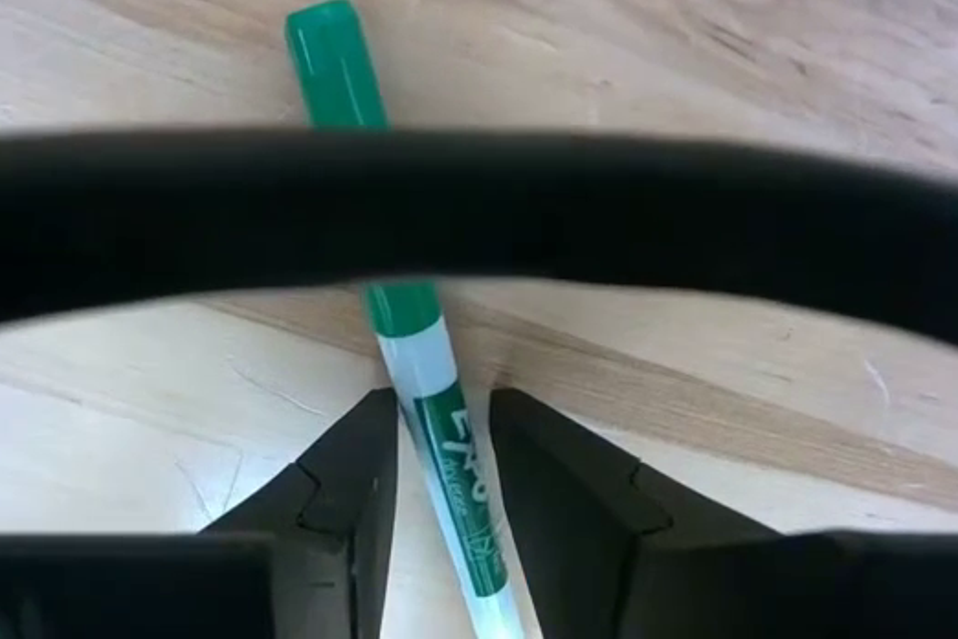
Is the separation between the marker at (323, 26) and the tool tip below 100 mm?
Yes

